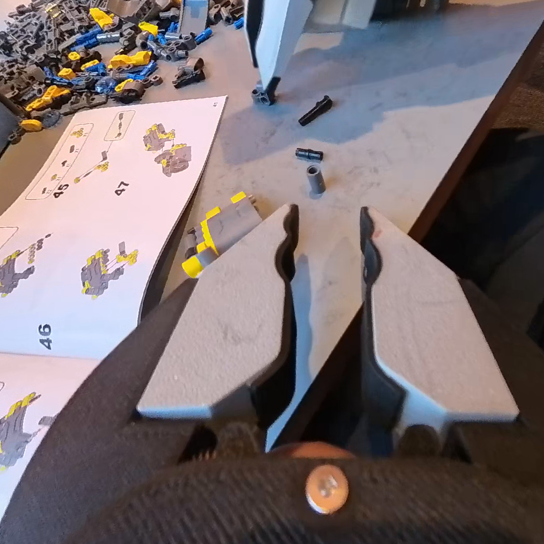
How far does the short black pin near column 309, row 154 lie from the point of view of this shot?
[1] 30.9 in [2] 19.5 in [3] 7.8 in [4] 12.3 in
3
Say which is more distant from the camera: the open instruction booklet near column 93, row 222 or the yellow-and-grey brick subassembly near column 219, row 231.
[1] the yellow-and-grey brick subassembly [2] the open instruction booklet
2
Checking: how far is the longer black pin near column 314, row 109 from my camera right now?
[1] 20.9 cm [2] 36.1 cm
1
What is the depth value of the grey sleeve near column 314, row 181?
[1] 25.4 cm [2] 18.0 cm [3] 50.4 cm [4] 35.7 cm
2
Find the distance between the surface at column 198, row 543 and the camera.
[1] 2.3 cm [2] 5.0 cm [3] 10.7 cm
2
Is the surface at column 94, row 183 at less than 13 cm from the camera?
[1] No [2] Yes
1
